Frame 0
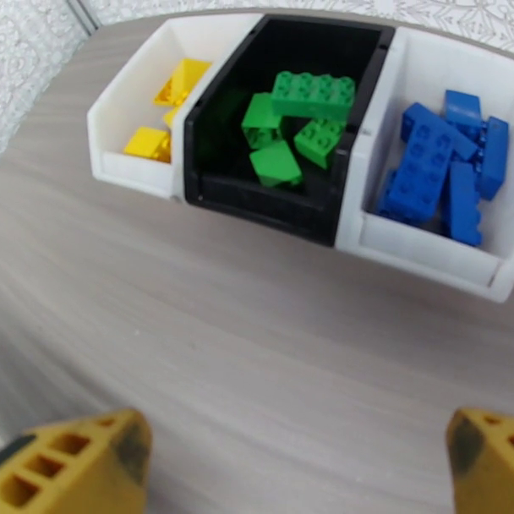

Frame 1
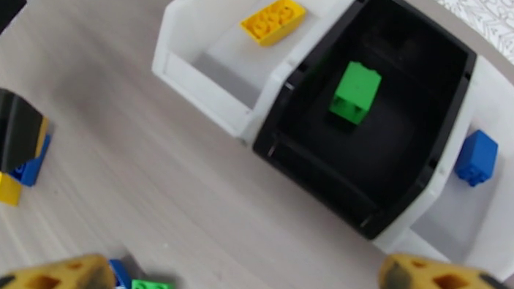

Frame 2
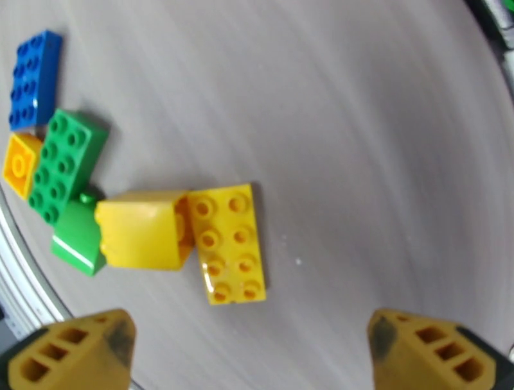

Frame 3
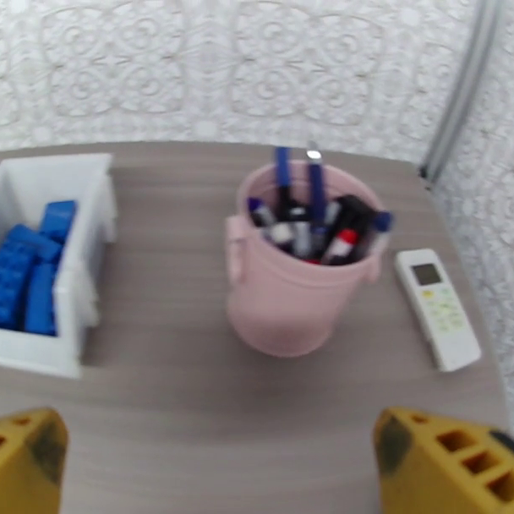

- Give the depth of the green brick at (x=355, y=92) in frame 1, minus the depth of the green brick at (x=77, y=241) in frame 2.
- 0.132 m
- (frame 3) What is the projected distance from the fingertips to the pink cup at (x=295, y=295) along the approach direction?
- Approximately 0.116 m
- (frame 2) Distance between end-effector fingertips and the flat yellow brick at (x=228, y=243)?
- Approximately 0.052 m
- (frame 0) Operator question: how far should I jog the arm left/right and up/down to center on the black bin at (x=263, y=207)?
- 0.028 m left / 0.007 m up
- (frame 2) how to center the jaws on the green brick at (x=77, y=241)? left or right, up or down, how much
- 0.093 m left / 0.012 m up
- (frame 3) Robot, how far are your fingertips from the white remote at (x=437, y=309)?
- Approximately 0.272 m
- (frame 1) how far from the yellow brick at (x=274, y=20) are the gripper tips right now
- Approximately 0.263 m
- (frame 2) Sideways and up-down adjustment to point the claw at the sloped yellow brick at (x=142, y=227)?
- 0.051 m left / 0.023 m up
